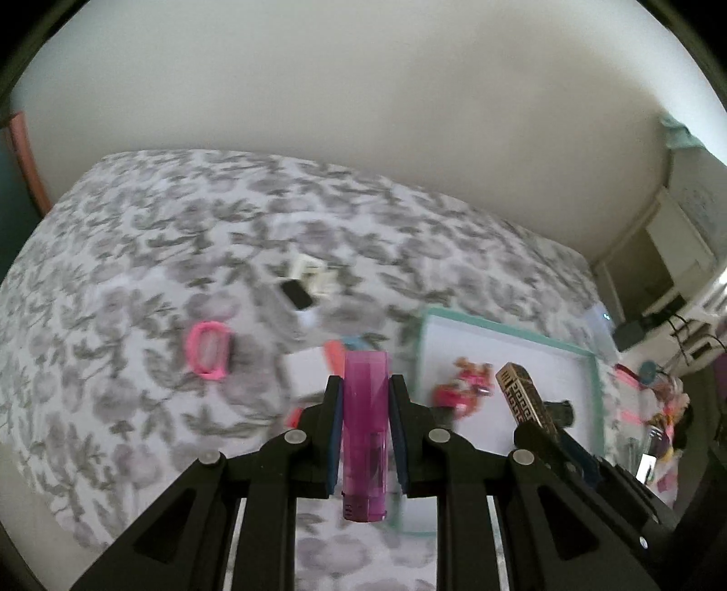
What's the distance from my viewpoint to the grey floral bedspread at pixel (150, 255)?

about 30.5 centimeters

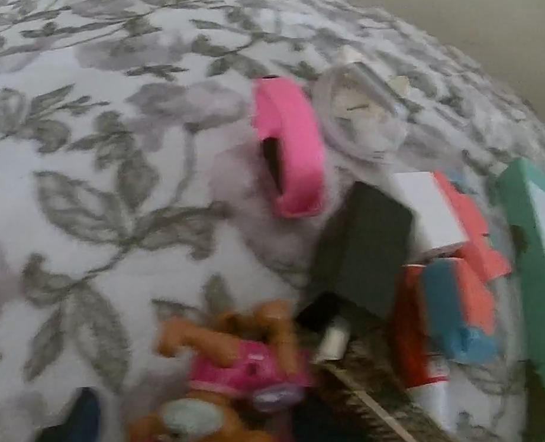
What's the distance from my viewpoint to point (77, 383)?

about 10.7 centimeters

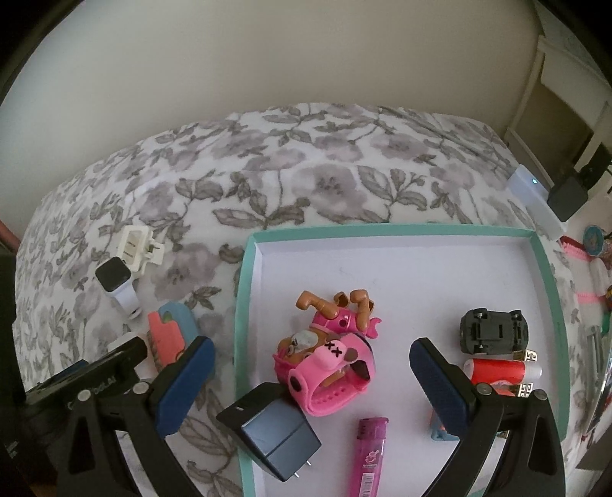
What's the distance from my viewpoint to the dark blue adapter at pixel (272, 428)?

about 10.3 centimeters

